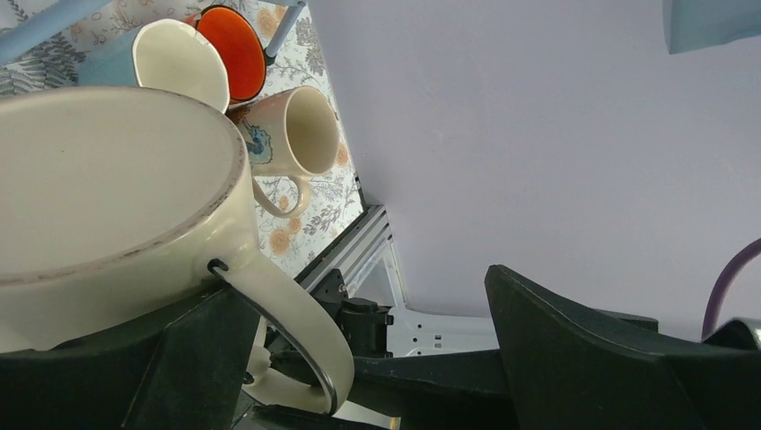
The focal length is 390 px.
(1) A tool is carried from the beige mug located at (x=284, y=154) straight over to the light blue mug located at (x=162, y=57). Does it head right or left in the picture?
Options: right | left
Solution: left
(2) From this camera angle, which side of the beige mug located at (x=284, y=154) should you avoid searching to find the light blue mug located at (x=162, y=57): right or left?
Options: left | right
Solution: right
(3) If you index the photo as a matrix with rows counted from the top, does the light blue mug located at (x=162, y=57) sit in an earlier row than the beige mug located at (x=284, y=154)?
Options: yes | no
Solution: yes
